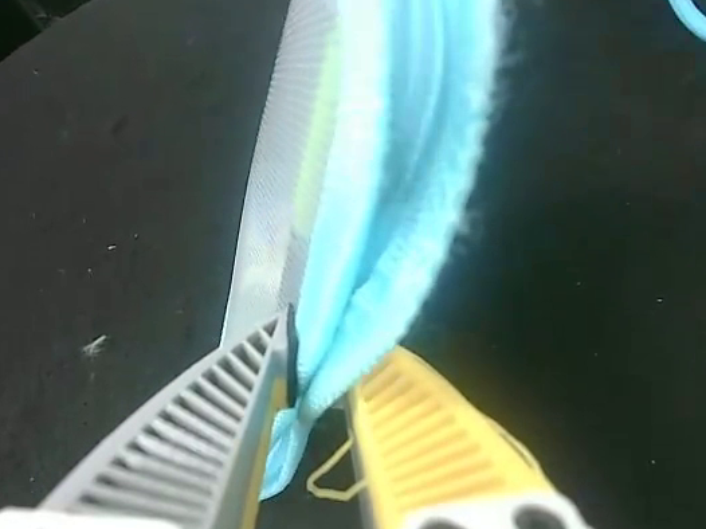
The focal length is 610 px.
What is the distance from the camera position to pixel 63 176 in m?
0.38

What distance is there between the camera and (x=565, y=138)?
304mm

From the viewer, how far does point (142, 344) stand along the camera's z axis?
29.8cm

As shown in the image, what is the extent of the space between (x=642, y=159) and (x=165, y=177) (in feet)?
0.84

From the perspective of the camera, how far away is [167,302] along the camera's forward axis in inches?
12.18

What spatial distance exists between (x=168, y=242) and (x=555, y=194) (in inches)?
7.90

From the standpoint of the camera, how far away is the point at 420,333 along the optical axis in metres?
0.27

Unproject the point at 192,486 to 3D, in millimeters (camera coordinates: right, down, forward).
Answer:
(-22, 31, 87)

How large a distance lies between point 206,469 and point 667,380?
0.20m

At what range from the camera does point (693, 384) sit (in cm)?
23.2

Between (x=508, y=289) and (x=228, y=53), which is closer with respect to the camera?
(x=508, y=289)

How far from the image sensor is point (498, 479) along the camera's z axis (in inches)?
3.41

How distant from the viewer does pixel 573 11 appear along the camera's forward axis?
0.35 meters

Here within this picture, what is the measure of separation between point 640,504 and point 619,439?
2.2 centimetres

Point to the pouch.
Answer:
[385,125]

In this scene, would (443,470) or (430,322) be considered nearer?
(443,470)

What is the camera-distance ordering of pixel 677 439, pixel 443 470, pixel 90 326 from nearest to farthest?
1. pixel 443 470
2. pixel 677 439
3. pixel 90 326

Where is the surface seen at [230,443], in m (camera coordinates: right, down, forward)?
(-0.019, 0.027, 0.095)
